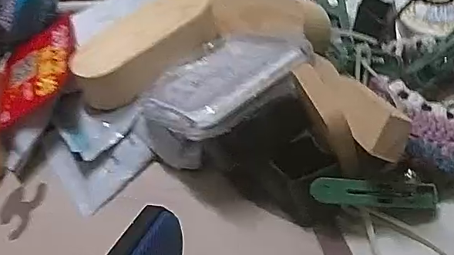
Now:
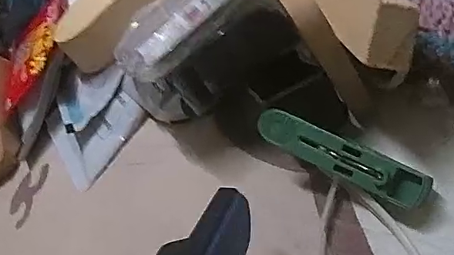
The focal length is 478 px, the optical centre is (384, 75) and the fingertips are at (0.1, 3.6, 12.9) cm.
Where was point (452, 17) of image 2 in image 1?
[434, 130]
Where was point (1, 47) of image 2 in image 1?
out of view
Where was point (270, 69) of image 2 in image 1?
[289, 147]
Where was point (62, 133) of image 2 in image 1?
[60, 157]
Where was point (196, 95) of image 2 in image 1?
[224, 156]
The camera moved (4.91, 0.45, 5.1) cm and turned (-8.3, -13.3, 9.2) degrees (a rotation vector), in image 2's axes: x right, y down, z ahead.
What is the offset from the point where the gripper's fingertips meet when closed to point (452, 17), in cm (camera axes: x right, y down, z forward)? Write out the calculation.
Match in image 1: (434, 130)
Lens distortion: small
With the camera's turn undone = (434, 130) rotated by (8.3, 13.3, -9.2) degrees = (553, 43)
Disparity in x = 553 - 452 = 101 px
Pixels from centre = 553 - 384 = 169 px
Depth = (focal length * move right - pixels from centre * move ahead) / disparity = (478 * 4.91 - 169 * 5.1) / 101 = (2346.98 - 861.9) / 101 = 1485.08 / 101 = 14.7 cm
Right of the camera = (x - centre x) * depth / focal length = (452 - 384) * 14.7 / 478 = 2.1 cm
Down from the camera = (y - centre y) * depth / focal length = (17 - 75) * 14.7 / 478 = -1.8 cm
Offset = (right, down, depth) - fingertips = (2.1, -1.8, 14.7) - (0.1, 3.6, 12.9) = (2.0, -5.4, 1.8) cm
Is that point where the fingertips would close? no
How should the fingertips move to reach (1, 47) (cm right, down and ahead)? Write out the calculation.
Match in image 1: out of view, so can't triangulate
Depth ≈ 22.7 cm
Right of the camera ≈ -23.9 cm
Down from the camera ≈ -1.8 cm
Offset = (right, down, depth) - fingertips = (-23.9, -1.8, 22.7) - (0.1, 3.6, 12.9) = (-24.0, -5.4, 9.8) cm
Is that point where the fingertips would close? no
